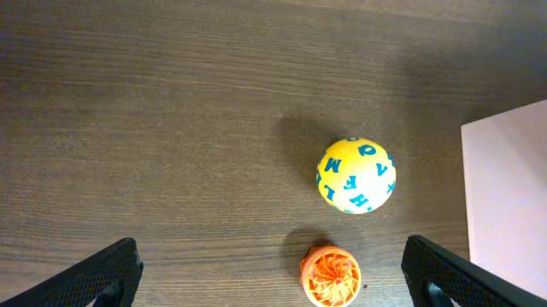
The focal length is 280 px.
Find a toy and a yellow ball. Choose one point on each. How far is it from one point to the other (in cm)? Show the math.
Toy: pixel (329, 267), depth ≈ 23.9 cm
Yellow ball: pixel (355, 165), depth ≈ 21.6 cm
Gap across the image ≈ 9.0 cm
Depth gap = 23.9 - 21.6 = 2.3 cm
Total distance = √(gap across the image² + depth gap²) = √(9.0² + 2.3²) = 9.3 cm
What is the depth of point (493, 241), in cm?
26.4
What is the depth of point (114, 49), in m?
0.27
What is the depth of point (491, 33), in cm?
33.2
